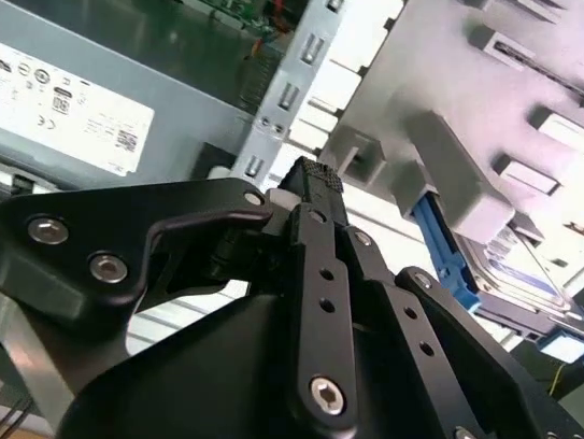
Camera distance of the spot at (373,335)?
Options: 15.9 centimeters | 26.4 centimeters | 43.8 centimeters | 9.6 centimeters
9.6 centimeters

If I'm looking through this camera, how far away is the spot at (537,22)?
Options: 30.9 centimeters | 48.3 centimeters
30.9 centimeters

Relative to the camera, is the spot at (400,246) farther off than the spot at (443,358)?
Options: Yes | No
Yes

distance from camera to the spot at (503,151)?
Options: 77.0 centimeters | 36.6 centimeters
36.6 centimeters

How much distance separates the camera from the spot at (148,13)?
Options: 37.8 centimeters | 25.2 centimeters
25.2 centimeters

